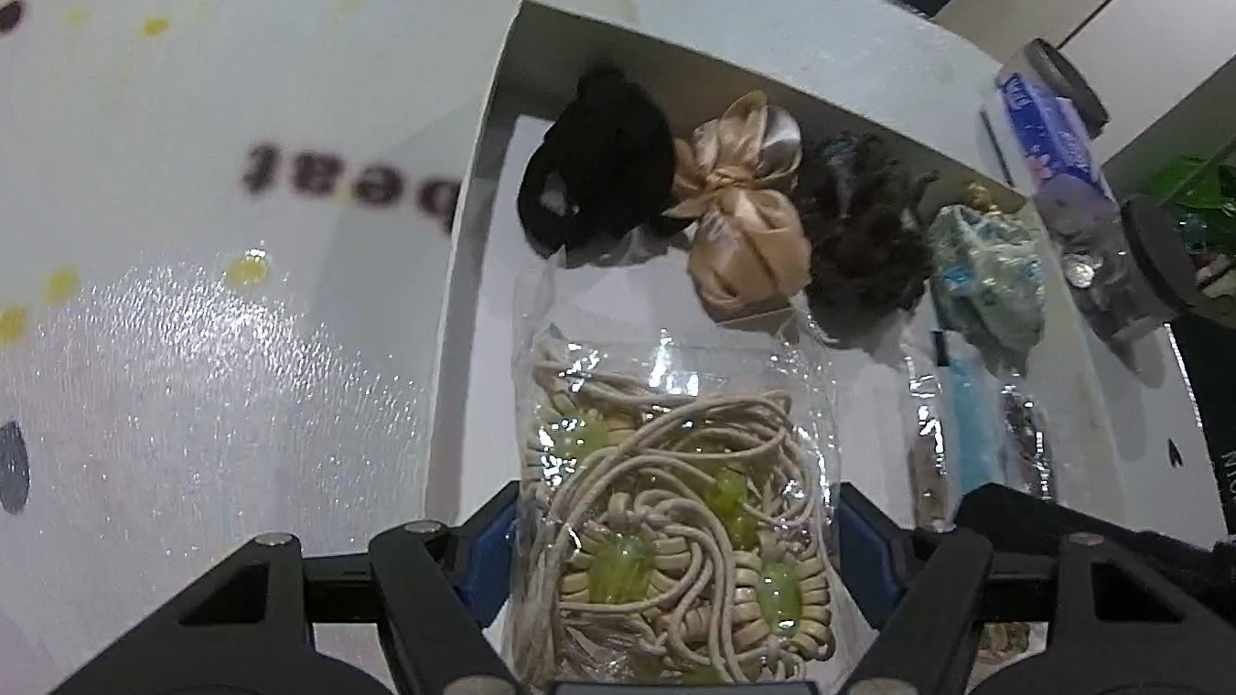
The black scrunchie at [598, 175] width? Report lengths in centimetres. Somewhere near 5.7 centimetres.
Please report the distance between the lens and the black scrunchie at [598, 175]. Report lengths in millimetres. The depth is 249 millimetres.
